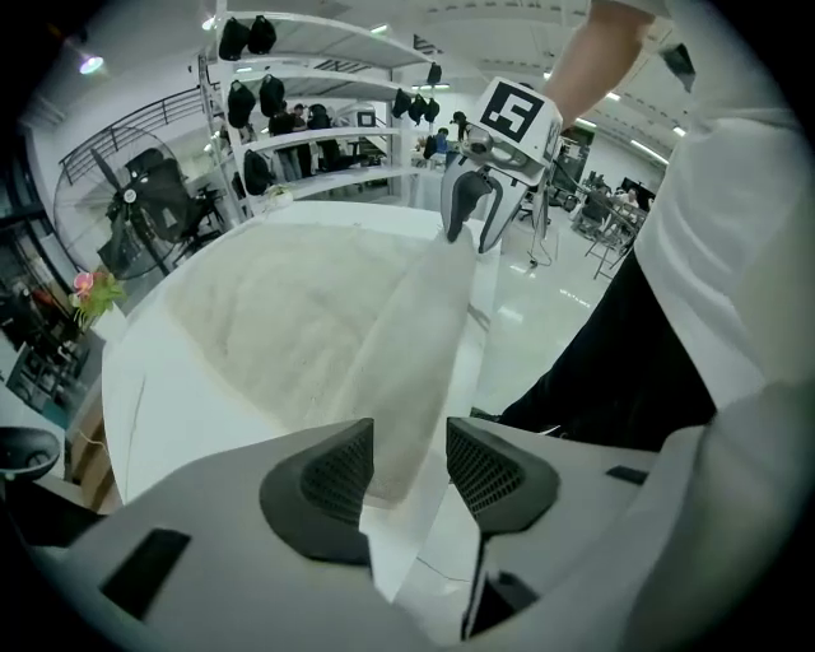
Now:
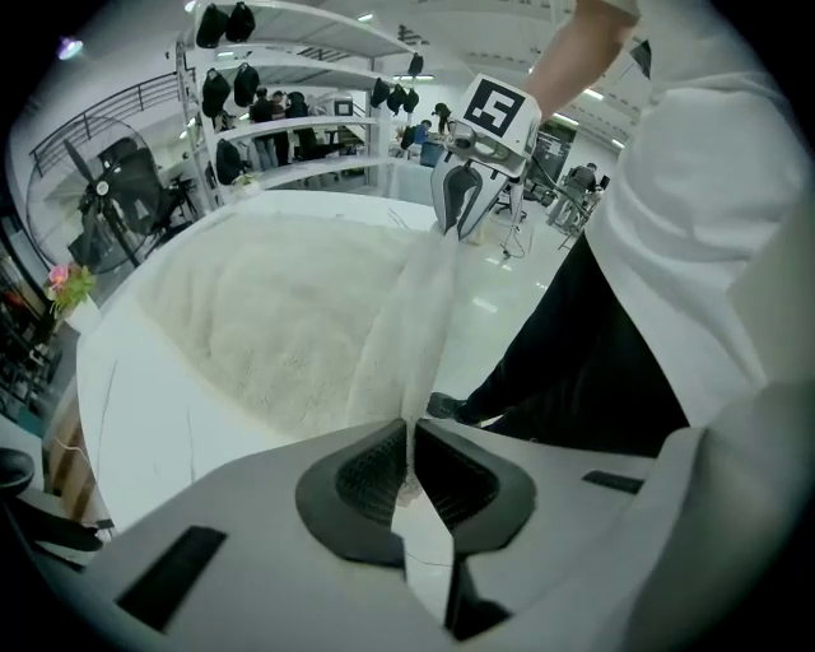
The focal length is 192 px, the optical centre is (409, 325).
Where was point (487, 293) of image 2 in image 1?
[513, 302]
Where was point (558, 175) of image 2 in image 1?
[579, 178]
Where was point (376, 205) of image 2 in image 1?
[420, 218]
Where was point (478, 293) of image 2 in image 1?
[504, 302]
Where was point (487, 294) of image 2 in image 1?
[513, 303]
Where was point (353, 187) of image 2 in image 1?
[376, 197]
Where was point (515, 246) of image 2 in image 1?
[541, 254]
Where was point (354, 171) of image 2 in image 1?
[377, 181]
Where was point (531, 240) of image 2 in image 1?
[557, 246]
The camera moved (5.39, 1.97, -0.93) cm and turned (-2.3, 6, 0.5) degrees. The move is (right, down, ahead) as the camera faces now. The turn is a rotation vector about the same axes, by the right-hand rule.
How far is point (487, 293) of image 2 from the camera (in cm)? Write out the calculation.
Same point in image 1: (513, 302)
Lens distortion: small
With the camera's turn undone = (513, 302) rotated by (2.3, -6, -0.5) degrees = (489, 295)
Shift in x = 489 - 487 = 2 px, too small to triangulate
Depth ≈ 150.5 cm
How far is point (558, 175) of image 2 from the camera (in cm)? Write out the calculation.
Same point in image 1: (579, 178)
Lens distortion: too large to triangulate
Depth ≈ 353.4 cm
